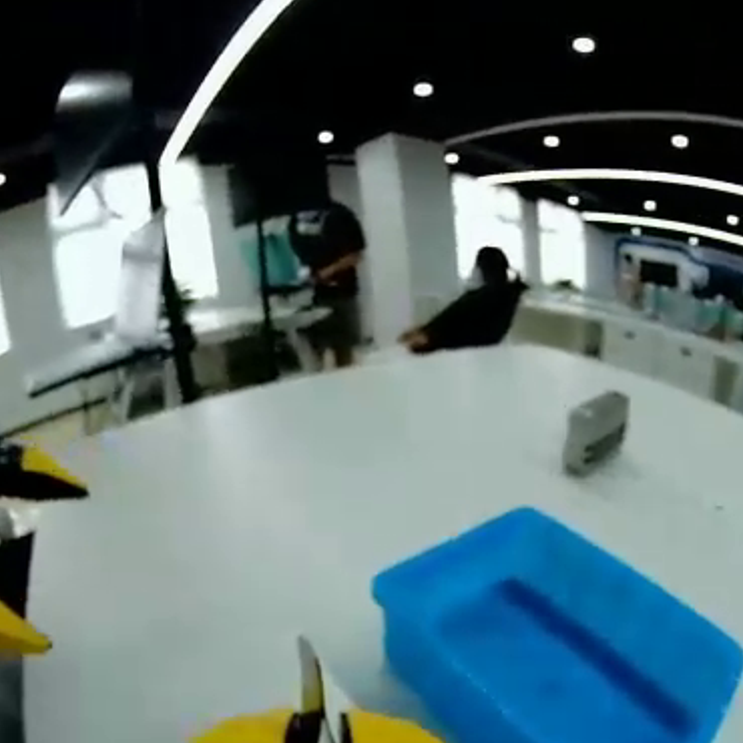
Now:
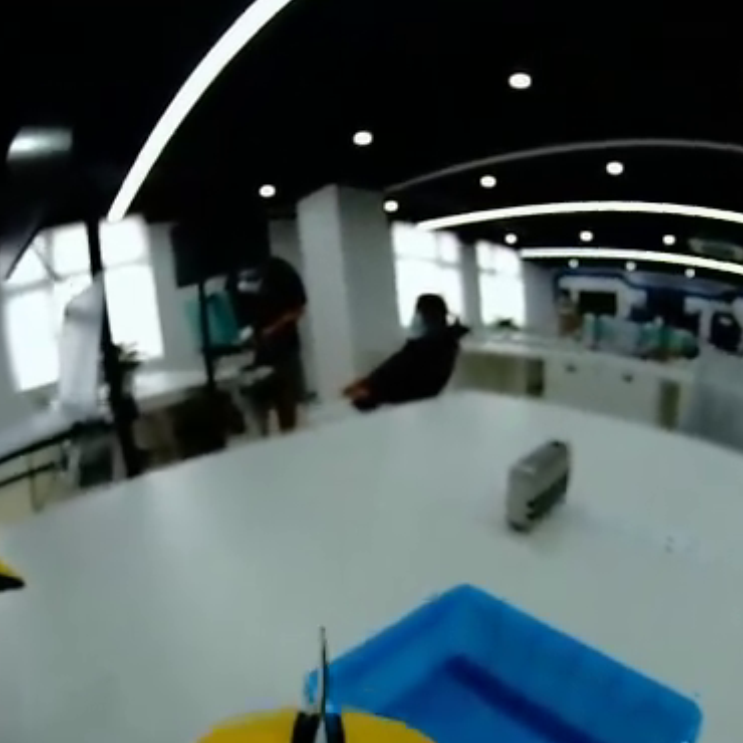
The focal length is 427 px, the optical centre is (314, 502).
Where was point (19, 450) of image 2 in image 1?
[75, 375]
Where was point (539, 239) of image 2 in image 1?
[601, 204]
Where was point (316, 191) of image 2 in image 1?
[376, 139]
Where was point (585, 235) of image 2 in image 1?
[648, 205]
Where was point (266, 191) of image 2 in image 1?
[324, 137]
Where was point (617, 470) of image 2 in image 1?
[670, 432]
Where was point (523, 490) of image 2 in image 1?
[581, 434]
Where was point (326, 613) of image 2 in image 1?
[384, 537]
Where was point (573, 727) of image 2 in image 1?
[620, 659]
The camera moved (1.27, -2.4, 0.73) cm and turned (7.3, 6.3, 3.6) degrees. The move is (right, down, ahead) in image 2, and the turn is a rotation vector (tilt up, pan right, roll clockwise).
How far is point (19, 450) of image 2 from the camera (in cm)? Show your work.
In image 1: (75, 375)
Lens distortion: too large to triangulate
Depth ≈ 58.7 cm
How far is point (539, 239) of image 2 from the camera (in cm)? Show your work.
In image 1: (601, 204)
Lens distortion: too large to triangulate
Depth ≈ 422.8 cm
